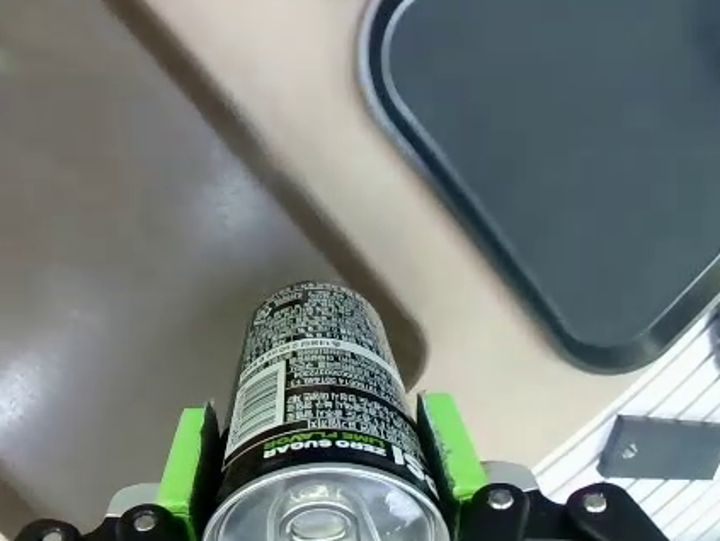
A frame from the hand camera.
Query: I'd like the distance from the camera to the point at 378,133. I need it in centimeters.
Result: Maybe 31.0 cm.
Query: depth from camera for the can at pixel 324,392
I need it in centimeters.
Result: Looks like 13.3 cm.
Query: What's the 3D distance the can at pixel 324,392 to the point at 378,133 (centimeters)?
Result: My estimate is 20.3 cm.
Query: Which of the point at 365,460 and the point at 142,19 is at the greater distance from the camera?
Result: The more distant is the point at 142,19.
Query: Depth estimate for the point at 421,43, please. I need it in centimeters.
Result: Close to 30.0 cm.
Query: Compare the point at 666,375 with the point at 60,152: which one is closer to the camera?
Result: the point at 60,152
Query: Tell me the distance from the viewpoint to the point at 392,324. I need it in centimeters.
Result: About 33.4 cm.
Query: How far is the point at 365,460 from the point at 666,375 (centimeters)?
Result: About 51.9 cm.
